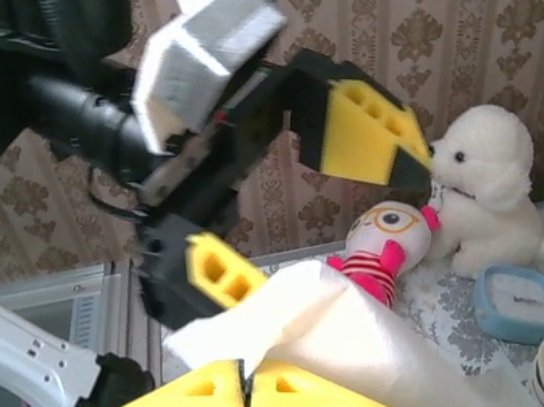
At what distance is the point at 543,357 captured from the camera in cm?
47.8

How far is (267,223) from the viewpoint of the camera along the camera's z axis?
846 millimetres

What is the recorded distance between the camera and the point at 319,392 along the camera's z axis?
0.078 metres

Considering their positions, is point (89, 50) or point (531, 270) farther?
point (531, 270)

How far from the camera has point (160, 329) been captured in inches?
28.55

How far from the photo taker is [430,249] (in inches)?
29.62

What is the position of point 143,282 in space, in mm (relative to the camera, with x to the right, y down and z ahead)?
(-52, 32, 208)

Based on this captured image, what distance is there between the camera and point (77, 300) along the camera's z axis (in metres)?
0.781

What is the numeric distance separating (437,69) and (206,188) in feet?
1.891

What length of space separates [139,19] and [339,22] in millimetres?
246

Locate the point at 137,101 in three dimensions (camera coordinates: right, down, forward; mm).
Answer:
(-53, -40, 202)

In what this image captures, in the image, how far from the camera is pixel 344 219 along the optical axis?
34.26 inches

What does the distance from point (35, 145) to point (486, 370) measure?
0.634m

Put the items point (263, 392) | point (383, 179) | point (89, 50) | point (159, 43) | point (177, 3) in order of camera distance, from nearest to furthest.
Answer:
point (263, 392) → point (159, 43) → point (89, 50) → point (383, 179) → point (177, 3)

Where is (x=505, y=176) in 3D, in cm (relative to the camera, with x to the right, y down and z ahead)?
(27.8, -3.2, 64.0)

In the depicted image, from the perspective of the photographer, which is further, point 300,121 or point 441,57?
point 441,57

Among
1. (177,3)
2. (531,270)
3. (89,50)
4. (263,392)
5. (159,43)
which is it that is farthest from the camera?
(531,270)

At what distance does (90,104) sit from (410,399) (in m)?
0.208

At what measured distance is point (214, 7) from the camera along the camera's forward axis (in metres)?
0.172

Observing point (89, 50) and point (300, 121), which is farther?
point (300, 121)

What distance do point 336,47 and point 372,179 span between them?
44.8 centimetres

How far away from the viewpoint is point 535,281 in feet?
2.260

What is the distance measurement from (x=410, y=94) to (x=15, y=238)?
618 mm
